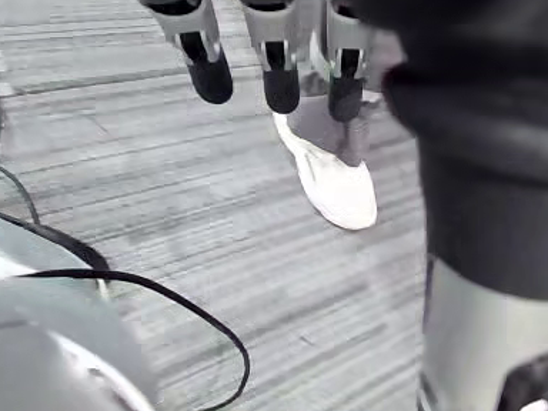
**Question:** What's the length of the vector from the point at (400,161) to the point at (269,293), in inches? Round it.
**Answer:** About 14 inches

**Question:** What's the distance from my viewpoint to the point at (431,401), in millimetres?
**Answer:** About 98 millimetres

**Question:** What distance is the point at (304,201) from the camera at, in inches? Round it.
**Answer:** About 27 inches

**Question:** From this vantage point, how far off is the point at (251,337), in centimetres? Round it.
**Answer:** About 60 centimetres

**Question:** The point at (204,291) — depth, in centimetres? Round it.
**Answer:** About 61 centimetres

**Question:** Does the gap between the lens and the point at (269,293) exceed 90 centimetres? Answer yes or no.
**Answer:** No

